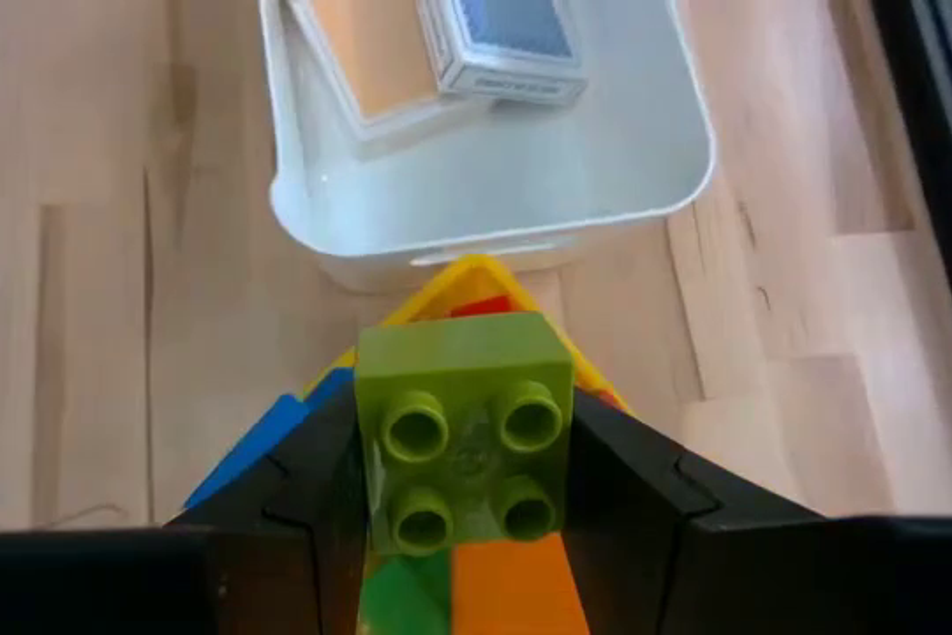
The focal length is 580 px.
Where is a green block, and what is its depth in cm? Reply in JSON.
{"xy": [461, 380], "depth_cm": 8.2}
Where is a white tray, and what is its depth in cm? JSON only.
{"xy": [505, 186], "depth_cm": 25.3}
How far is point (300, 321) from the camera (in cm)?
24.0
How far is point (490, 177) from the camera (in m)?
0.253
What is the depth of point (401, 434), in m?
0.085
